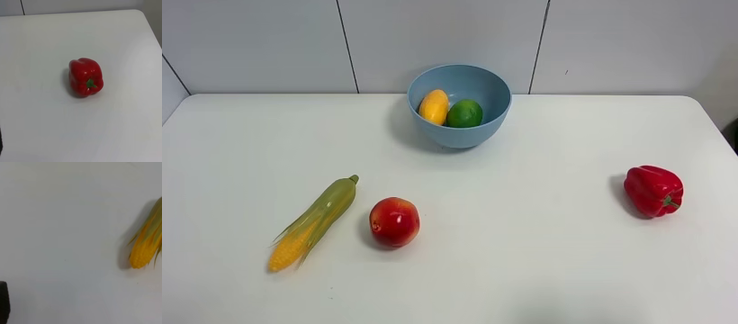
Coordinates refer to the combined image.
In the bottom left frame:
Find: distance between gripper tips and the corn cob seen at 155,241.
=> approx 23.0 centimeters
